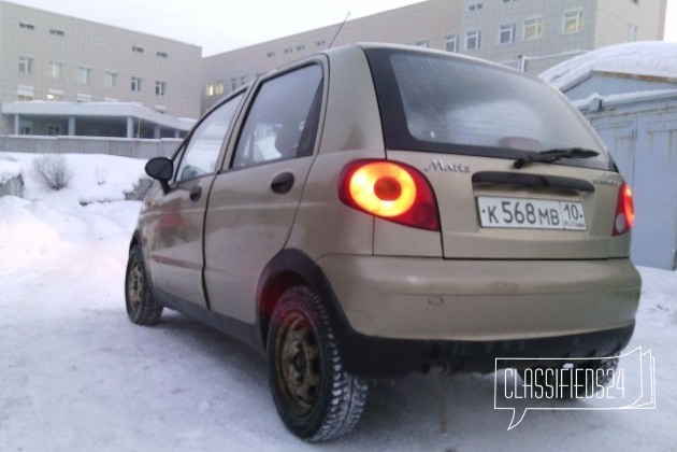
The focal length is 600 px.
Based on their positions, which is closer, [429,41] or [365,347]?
[365,347]

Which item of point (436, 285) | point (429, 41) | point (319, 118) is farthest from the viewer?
point (429, 41)

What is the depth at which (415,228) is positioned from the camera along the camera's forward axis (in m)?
2.24

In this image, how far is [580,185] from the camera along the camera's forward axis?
2600mm

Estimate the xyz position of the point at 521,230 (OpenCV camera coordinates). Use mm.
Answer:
(726, 19, 2383)

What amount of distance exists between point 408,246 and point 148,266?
2806 mm

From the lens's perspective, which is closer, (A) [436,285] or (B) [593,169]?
(A) [436,285]

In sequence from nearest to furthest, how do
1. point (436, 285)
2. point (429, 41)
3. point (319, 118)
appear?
point (436, 285), point (319, 118), point (429, 41)

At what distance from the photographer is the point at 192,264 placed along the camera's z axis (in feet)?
11.8

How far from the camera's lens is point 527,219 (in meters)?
2.41

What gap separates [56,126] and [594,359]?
57.5m

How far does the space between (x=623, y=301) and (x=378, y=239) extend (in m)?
1.18

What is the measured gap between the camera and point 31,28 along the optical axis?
55625mm

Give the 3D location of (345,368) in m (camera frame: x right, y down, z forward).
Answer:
(0.03, 0.54, 2.28)

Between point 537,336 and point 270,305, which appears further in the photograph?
point 270,305

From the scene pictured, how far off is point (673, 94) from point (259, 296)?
6432mm

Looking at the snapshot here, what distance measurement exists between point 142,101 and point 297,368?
64.8 metres

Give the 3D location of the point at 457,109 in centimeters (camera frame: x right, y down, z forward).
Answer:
(51, -50, 256)

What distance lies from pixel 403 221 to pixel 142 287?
10.1 ft

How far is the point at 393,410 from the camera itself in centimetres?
300

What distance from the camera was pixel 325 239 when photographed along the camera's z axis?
233cm

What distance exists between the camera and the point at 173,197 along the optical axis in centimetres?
405

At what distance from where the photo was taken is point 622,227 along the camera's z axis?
275 cm
